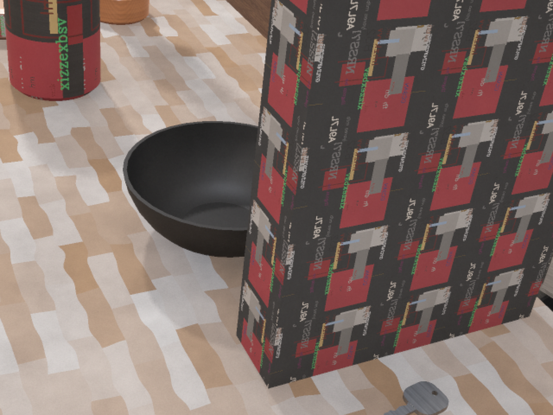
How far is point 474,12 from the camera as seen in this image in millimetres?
428

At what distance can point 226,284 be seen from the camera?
607mm

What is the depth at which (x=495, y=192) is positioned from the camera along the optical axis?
51.5 cm

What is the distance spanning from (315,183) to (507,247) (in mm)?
174

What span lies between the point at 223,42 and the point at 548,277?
120.2 centimetres

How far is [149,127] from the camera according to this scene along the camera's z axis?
2.577 feet

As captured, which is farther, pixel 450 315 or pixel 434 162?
pixel 450 315

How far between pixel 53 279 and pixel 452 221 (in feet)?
0.920

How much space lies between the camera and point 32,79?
0.791m

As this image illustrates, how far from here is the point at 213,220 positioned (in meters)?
0.664

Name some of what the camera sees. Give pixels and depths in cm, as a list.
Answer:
- key (422, 400): 52.7 cm

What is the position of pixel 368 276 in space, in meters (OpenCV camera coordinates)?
(0.056, 0.042, 0.507)

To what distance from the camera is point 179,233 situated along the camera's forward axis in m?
0.582

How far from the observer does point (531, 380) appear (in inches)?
21.93

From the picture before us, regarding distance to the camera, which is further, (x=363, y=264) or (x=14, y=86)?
(x=14, y=86)

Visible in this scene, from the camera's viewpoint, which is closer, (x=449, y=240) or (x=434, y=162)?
(x=434, y=162)

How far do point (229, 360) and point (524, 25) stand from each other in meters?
0.273

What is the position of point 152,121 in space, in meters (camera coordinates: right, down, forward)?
(-0.118, -0.082, 0.796)
